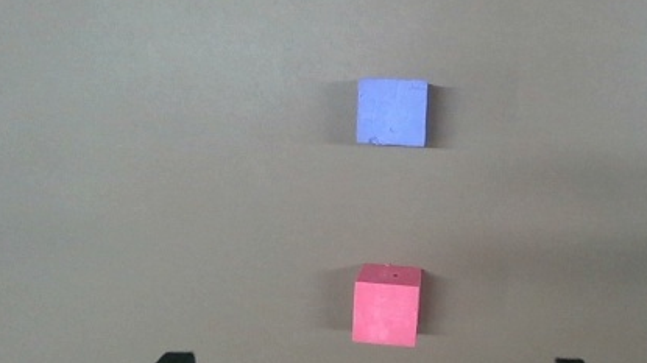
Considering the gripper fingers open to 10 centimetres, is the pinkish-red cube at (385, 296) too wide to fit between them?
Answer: Nope
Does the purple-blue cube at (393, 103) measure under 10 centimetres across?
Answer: Yep
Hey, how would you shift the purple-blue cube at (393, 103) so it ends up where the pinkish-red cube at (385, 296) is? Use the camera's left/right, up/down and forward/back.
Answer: 0.8 centimetres left / 17.7 centimetres down / 2.1 centimetres forward
